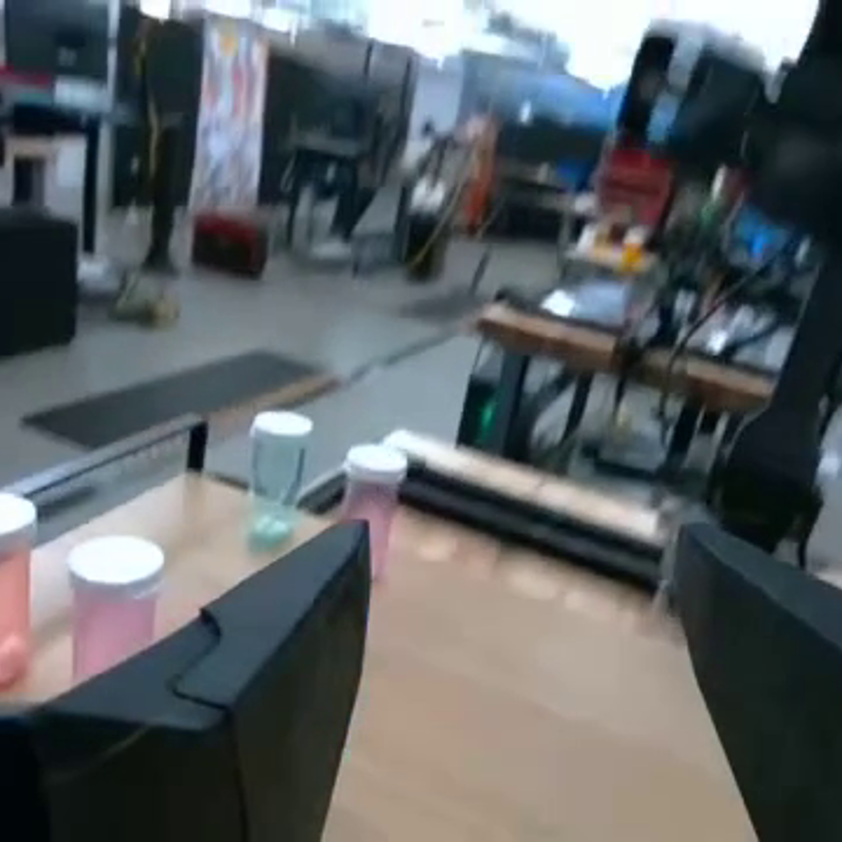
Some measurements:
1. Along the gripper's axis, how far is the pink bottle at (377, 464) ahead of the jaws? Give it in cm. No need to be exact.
About 21 centimetres along the axis.
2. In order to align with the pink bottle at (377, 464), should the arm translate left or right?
For the pink bottle at (377, 464), it's left.
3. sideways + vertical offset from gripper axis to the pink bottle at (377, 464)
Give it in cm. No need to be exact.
It's 5 centimetres to the left and 7 centimetres down in the gripper's frame.
